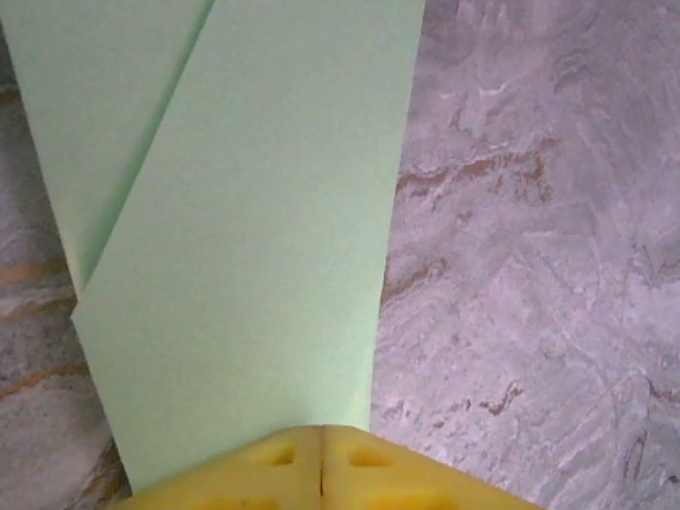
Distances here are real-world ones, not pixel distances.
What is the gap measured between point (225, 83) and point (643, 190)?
143mm

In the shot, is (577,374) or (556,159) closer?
(556,159)

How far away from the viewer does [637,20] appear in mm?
162

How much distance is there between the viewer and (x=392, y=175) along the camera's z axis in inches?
3.89

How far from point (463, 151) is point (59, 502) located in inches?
3.32

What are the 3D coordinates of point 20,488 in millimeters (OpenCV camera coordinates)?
(-34, 25, 67)

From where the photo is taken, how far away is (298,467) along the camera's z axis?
77 millimetres

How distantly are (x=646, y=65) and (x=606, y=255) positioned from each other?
0.05 meters

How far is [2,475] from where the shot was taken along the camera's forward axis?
0.214ft

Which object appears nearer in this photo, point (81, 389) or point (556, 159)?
point (81, 389)

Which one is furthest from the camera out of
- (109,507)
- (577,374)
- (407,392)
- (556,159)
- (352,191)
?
(577,374)

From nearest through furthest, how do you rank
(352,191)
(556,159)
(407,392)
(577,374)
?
(352,191) < (407,392) < (556,159) < (577,374)

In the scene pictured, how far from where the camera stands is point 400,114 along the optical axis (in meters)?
0.10

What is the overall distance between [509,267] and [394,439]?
4.4 centimetres

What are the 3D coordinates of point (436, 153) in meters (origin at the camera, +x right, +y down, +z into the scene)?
(0.017, -0.018, 0.110)

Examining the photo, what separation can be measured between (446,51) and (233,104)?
4.8 cm

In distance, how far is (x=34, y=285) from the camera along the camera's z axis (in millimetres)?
65

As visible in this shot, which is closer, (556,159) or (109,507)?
(109,507)

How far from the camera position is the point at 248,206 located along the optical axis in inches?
3.12

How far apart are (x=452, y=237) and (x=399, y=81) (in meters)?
0.03

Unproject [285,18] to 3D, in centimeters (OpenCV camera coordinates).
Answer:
(-0.7, -3.0, 7.8)

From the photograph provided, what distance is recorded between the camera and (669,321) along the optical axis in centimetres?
20.8

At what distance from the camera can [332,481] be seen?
7.4 cm
